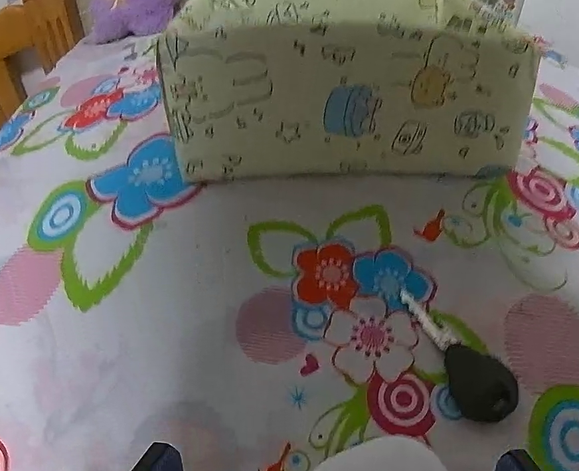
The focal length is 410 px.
- How far apart, point to point, are the surface at (160, 409) and the surface at (282, 230)? Reply in plain English.
- ~0.108 meters
- what depth is the surface at (160, 409) at
Reply in plain English.
- Roughly 0.151 meters.
- Guess how far the surface at (325, 67) is from the lens. Reply in plain English.
- The depth is 0.186 meters.
- Quick one: the surface at (282, 230) or the surface at (508, 335), which is farther out from the camera? Reply in plain English.
- the surface at (282, 230)
- Please tell me the depth of the surface at (47, 468) as seen from the camera. Reply in plain English.
- The camera is 0.133 meters from the surface at (47, 468).
